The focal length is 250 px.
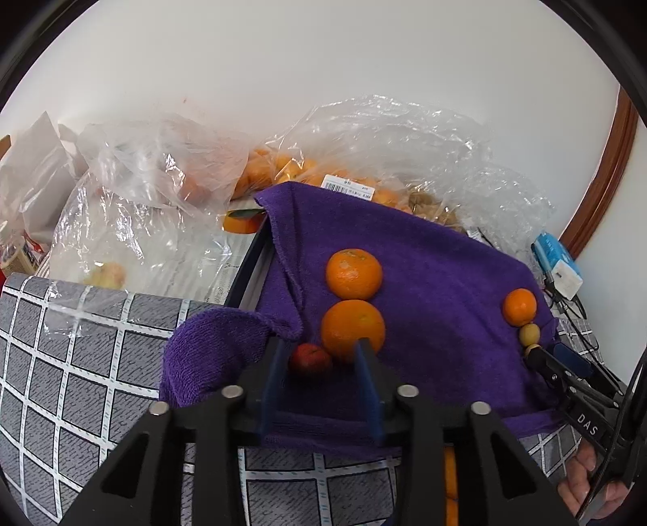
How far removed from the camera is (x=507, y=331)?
0.20 m

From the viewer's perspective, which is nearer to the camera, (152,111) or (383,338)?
(383,338)

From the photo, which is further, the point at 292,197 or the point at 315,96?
the point at 315,96

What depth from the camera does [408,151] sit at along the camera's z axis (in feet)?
0.92

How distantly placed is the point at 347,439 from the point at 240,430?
0.05 metres

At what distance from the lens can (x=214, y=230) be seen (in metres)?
0.17

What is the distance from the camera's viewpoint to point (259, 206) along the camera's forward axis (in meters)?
0.25

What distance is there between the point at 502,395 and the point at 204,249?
26.8cm

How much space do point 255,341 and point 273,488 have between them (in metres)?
0.08

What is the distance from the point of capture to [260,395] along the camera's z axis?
7.4 cm

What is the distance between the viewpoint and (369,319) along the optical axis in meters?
0.14

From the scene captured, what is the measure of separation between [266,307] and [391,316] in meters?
0.09

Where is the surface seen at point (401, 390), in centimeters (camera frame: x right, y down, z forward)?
(2.8, 3.7, 7.6)

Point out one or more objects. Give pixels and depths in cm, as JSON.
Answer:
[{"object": "purple terry towel", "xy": [437, 283], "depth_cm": 22.2}, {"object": "big round orange", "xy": [353, 326], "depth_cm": 13.6}]

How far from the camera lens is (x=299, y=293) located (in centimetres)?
16.6

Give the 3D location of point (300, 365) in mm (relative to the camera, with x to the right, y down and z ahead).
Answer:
(-10, 44, 125)

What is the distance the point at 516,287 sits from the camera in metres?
0.25
